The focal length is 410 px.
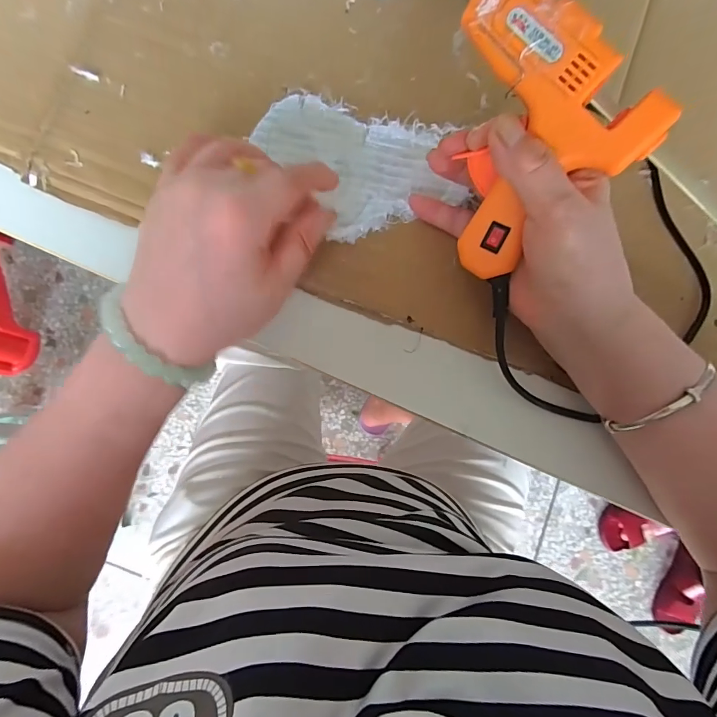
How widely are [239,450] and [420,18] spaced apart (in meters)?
0.408

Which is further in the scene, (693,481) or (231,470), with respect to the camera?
(231,470)

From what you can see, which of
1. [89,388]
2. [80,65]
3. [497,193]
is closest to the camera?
[89,388]

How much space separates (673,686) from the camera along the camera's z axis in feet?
0.573

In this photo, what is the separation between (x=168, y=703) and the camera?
14.0 cm

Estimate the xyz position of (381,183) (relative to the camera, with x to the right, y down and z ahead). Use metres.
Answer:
(0.014, -0.114, 0.272)

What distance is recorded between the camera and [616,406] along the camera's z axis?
241 mm

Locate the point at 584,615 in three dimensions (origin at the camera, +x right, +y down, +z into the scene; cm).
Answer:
(10.6, 12.2, 19.7)

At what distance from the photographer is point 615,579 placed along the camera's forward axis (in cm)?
106.9

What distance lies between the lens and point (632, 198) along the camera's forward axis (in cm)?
30.8

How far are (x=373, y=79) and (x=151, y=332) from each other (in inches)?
9.00

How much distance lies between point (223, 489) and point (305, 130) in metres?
0.343

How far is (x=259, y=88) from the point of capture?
0.271 m

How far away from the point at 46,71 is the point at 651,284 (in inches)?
17.08

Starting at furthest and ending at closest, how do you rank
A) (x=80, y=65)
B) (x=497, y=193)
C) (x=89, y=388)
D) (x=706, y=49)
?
1. (x=706, y=49)
2. (x=80, y=65)
3. (x=497, y=193)
4. (x=89, y=388)

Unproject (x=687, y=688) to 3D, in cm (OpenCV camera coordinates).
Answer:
(13.5, 13.7, 17.3)

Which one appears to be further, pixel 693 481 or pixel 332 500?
pixel 332 500

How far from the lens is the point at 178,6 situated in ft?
0.890

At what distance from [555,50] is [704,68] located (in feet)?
0.737

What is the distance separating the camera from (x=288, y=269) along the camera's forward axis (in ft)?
0.689

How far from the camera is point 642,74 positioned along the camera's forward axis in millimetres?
317

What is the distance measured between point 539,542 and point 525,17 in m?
1.132

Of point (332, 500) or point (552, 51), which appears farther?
point (332, 500)
